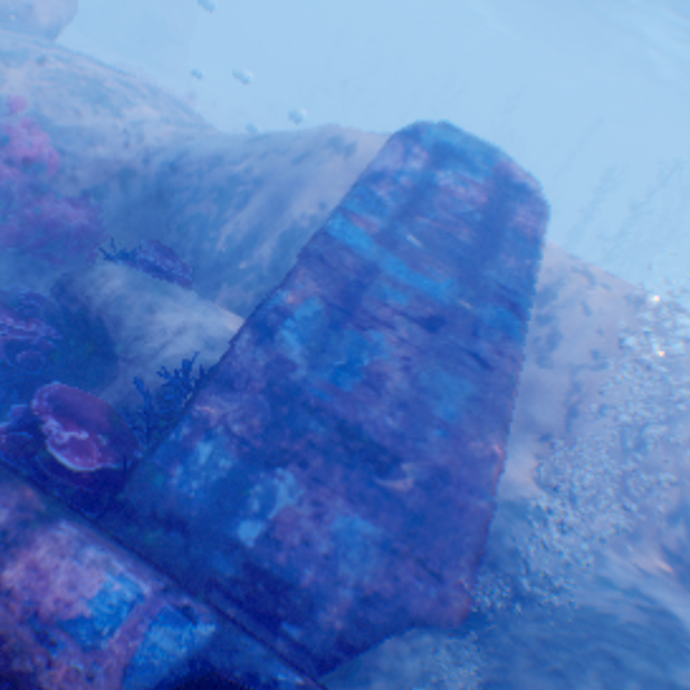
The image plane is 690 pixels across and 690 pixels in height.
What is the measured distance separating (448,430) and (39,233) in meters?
6.57

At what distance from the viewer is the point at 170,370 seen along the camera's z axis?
765 centimetres

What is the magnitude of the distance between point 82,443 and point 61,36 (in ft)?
117

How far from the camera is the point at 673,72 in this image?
5089 centimetres

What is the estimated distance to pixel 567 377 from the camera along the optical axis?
31.6 ft

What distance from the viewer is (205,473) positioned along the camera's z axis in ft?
20.2

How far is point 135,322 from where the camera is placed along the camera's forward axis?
8.20 m

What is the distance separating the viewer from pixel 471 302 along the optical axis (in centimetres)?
777

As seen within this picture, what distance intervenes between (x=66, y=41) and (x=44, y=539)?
3604 centimetres

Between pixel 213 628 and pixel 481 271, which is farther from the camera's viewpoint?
pixel 481 271

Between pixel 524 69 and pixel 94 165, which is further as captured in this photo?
pixel 524 69

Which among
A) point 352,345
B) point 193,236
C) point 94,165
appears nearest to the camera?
point 352,345

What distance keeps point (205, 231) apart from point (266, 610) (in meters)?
6.42

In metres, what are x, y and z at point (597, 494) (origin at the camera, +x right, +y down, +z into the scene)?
(2.38, 1.46, 8.60)

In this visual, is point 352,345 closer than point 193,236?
Yes

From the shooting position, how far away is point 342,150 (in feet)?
38.7

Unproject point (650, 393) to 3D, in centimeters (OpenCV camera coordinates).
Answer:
(318, 51, 955)

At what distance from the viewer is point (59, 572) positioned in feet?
14.1

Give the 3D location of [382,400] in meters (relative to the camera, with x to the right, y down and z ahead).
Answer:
(0.25, 0.46, 6.93)

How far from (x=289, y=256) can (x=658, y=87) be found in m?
54.0

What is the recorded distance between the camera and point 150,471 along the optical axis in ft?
19.8

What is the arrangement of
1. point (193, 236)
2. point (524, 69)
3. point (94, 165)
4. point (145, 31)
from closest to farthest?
point (193, 236) < point (94, 165) < point (145, 31) < point (524, 69)

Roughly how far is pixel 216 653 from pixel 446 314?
13.6 ft
